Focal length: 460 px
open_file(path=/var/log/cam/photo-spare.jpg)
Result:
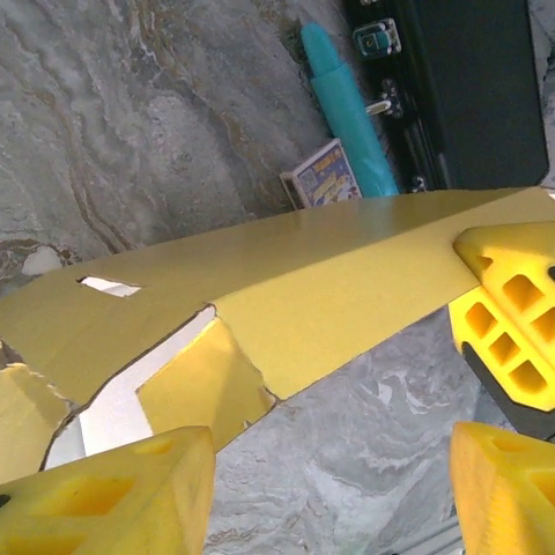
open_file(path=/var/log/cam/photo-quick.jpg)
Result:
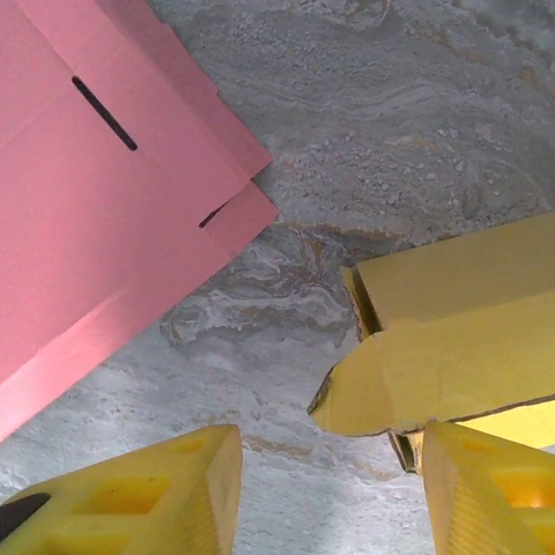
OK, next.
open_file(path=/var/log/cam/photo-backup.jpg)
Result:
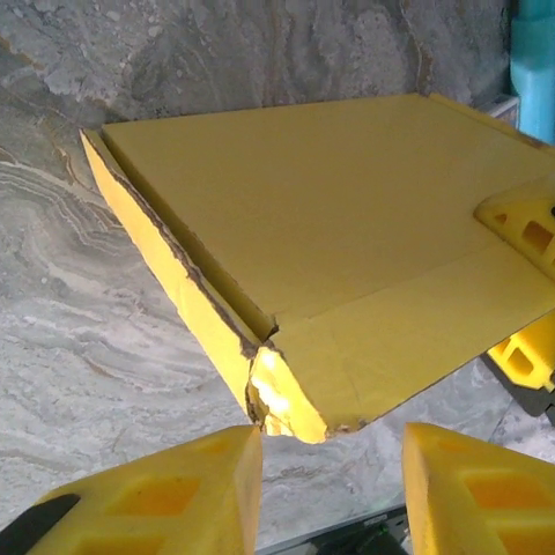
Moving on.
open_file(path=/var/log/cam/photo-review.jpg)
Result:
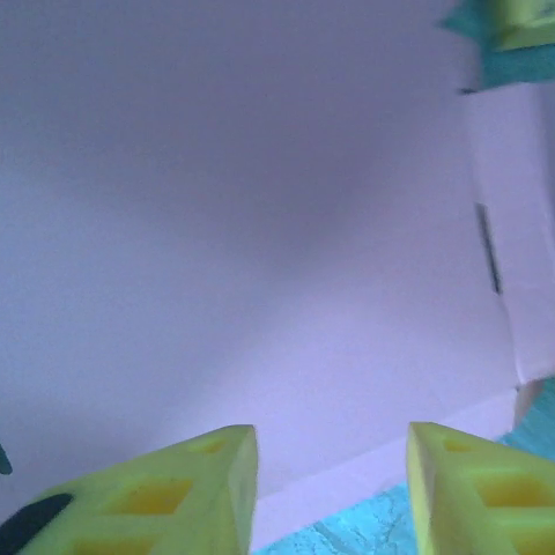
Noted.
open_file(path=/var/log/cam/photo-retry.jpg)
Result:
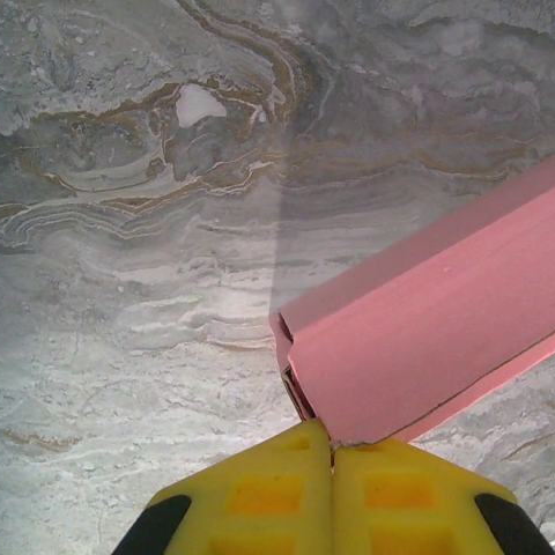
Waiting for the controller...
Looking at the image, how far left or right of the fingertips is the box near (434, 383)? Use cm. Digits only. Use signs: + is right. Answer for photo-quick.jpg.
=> +3.3
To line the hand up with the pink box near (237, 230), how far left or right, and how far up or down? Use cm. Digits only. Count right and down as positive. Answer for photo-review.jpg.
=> -3.9, -0.7
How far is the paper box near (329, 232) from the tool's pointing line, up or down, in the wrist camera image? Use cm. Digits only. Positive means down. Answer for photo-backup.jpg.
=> -2.1
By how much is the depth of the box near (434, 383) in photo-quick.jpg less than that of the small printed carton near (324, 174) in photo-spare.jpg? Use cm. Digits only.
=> 22.7
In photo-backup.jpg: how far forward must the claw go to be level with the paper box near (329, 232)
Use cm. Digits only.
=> 7.2
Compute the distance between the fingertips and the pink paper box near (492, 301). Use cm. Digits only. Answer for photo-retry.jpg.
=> 5.1
